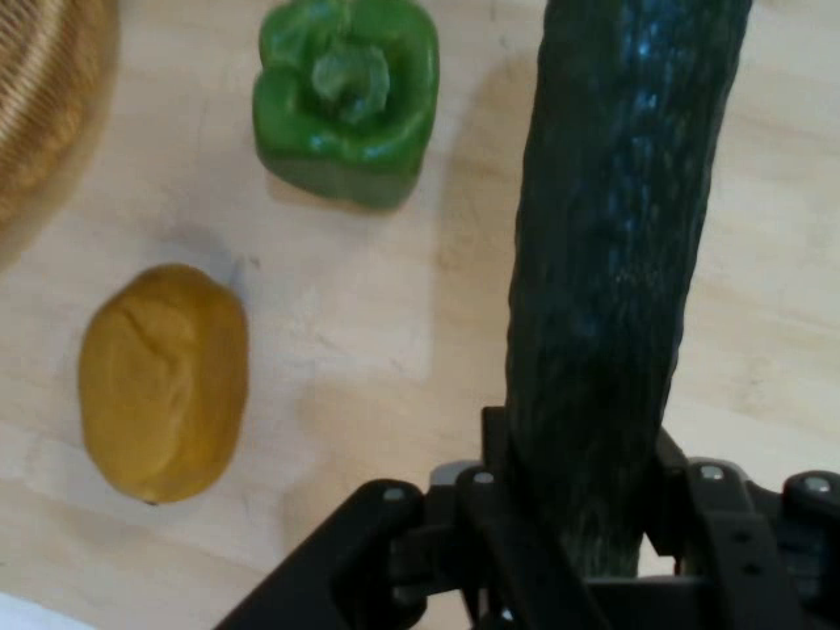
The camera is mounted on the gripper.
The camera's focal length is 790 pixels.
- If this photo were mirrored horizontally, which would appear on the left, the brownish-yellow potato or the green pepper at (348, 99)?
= the green pepper
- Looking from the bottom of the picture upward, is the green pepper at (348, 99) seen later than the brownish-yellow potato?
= yes
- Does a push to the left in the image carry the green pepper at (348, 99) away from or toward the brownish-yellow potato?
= toward
